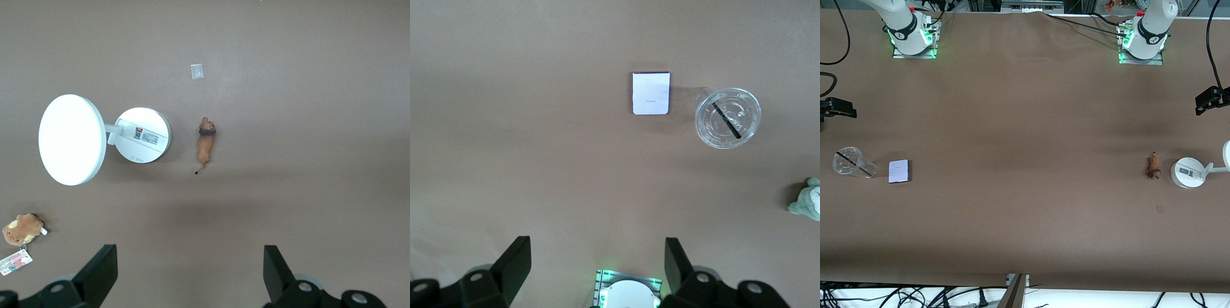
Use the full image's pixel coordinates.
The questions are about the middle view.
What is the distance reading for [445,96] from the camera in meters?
0.573

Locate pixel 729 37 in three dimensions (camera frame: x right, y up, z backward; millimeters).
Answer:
(215, 223, -466)

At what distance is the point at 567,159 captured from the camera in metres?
0.606

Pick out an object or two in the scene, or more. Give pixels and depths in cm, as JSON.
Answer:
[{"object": "grey-green plush", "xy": [808, 200], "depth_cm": 52.5}]

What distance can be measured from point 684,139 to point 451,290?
0.511 m

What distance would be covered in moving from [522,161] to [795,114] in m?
0.624

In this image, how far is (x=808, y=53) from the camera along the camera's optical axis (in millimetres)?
463

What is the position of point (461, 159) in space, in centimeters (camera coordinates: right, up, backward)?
(-40.2, -1.2, -63.8)

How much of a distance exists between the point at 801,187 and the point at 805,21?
351mm

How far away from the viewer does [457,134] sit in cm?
61.0

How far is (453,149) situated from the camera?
0.628m

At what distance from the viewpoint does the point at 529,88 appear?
1.790 feet

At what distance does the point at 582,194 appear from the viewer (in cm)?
64.1

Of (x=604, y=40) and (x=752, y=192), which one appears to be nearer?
(x=604, y=40)

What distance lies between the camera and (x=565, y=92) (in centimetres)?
54.1

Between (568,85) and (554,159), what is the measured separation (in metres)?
0.185

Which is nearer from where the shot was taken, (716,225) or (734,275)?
(716,225)

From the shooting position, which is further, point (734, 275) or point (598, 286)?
point (598, 286)
